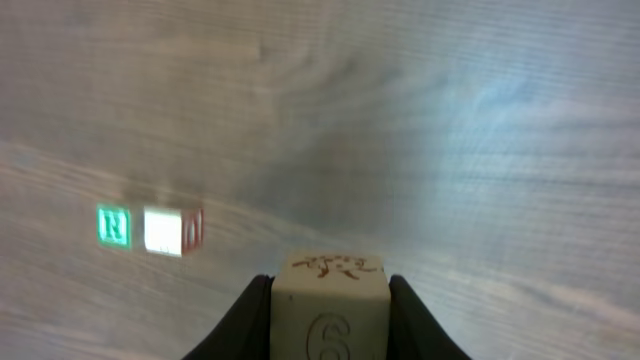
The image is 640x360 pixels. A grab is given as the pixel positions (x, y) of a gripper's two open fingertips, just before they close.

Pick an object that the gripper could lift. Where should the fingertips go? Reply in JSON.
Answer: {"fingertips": [[169, 174], [202, 273]]}

